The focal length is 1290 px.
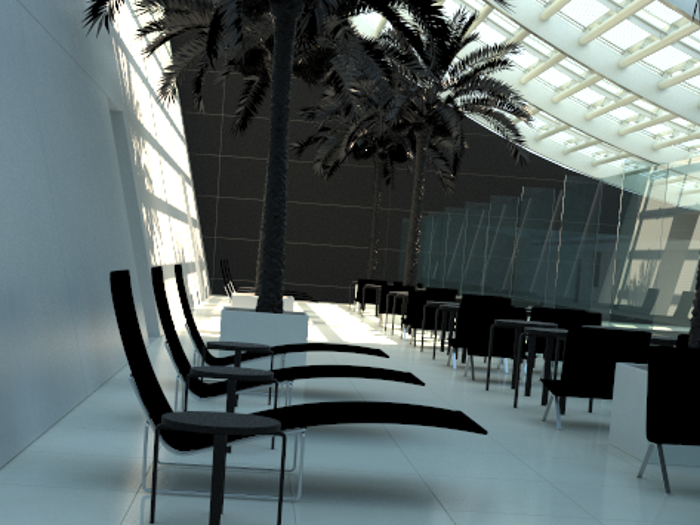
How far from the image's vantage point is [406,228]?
37579mm

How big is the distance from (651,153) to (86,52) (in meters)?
21.5

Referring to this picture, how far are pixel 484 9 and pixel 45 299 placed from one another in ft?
70.3

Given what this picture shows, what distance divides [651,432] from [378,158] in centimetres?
2874

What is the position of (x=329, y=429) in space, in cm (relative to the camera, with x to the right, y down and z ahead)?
(-16, 128, 981)

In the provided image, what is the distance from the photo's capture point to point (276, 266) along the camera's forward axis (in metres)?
15.2

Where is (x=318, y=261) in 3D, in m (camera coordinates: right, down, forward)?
(-0.96, -0.01, 39.93)

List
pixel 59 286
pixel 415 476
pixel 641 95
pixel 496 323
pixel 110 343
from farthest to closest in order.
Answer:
pixel 641 95 > pixel 496 323 > pixel 110 343 > pixel 59 286 > pixel 415 476

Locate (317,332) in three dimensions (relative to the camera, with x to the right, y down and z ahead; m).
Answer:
(-0.59, 1.26, 23.21)

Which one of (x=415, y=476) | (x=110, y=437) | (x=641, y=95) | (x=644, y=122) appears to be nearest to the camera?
(x=415, y=476)

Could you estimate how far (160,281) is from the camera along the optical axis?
32.4 feet

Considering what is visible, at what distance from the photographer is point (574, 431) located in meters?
10.8

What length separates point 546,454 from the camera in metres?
9.27

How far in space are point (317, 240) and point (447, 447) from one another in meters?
30.7

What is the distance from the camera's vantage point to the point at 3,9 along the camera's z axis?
9.97 meters

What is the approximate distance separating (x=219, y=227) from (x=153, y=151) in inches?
620

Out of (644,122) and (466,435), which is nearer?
(466,435)

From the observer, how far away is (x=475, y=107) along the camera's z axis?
28.7 m

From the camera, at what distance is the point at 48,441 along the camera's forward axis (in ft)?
27.0

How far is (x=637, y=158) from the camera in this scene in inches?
1461

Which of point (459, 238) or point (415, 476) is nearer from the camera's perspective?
point (415, 476)

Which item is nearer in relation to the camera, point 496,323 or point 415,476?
point 415,476

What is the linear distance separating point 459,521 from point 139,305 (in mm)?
10635
